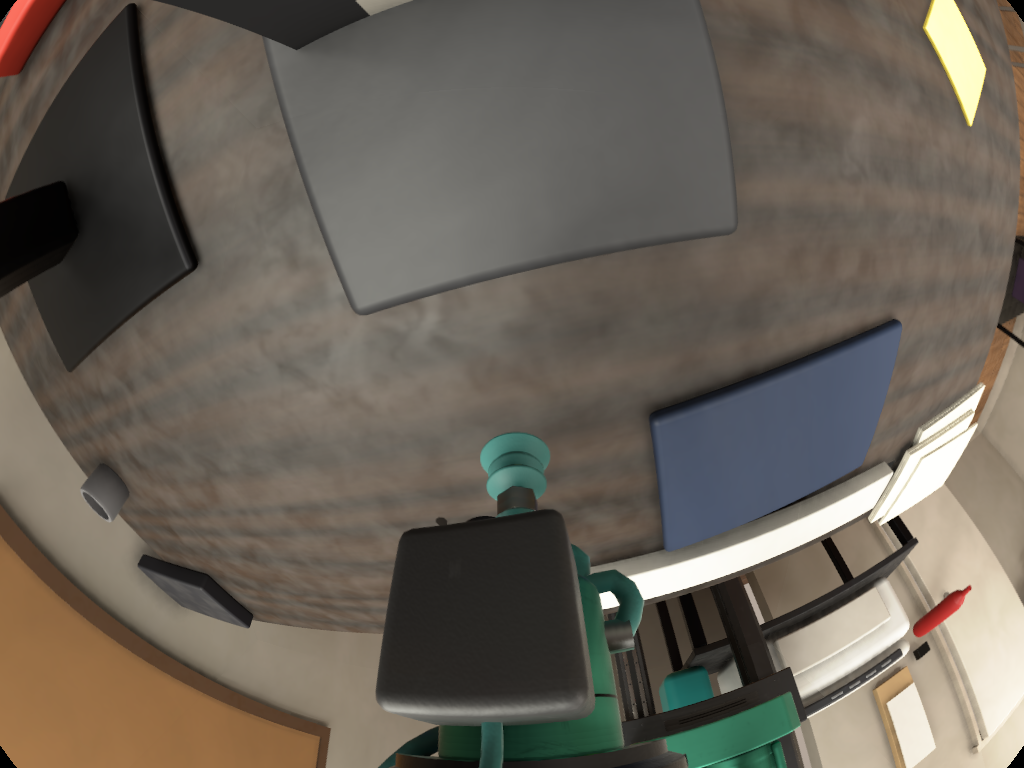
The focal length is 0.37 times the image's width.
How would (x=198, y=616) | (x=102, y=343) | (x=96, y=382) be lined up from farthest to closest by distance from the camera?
(x=198, y=616), (x=96, y=382), (x=102, y=343)

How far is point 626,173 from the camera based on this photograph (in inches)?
6.05

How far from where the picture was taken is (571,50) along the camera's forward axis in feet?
0.40

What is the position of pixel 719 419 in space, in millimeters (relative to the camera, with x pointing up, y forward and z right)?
(-27, 254, 156)

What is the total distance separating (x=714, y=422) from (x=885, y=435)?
0.33 metres

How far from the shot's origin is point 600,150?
14.8 centimetres

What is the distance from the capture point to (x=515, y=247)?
173mm

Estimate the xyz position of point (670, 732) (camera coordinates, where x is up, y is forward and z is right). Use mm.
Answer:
(-833, 571, 379)

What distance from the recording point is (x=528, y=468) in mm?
117

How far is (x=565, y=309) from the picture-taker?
0.22m

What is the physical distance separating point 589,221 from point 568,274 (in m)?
0.04

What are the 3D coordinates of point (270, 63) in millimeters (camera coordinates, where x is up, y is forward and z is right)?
(159, 111, -119)

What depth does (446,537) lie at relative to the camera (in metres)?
0.06

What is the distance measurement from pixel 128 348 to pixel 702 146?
45.5 cm

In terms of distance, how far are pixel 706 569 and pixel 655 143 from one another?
1.397 ft

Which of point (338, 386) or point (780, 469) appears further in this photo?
point (780, 469)

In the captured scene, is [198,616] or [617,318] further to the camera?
[198,616]

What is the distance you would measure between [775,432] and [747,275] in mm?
144

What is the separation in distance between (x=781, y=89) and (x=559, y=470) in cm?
32.1

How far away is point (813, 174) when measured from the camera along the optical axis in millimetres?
167

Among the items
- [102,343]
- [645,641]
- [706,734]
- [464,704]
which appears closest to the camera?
[464,704]

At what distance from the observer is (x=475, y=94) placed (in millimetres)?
132

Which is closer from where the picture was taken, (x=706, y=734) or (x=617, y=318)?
(x=617, y=318)
